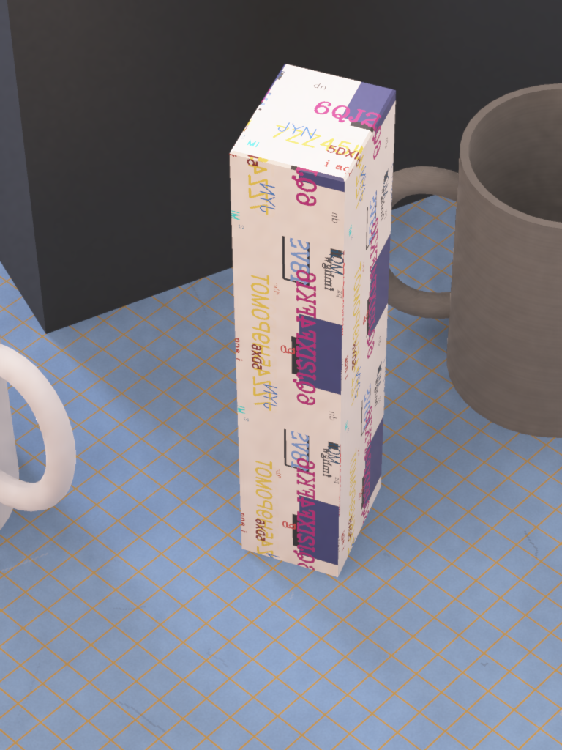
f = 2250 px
* **the mug at (502,261) depth from viewpoint (centimetres):** 78.4
* **the box at (311,312) vs the spot at pixel (321,22) closest:** box at (311,312)
* **farther of the spot at pixel (45,313) and the spot at pixel (501,704):** spot at pixel (45,313)
* **the box at (311,312) to the mug at (502,261) dist (centimetres):** 10.9
* **the spot at pixel (62,277) camera distance (centimetres):** 86.0
* **the spot at pixel (45,313) to the spot at pixel (501,704) dist (centimetres):** 24.2
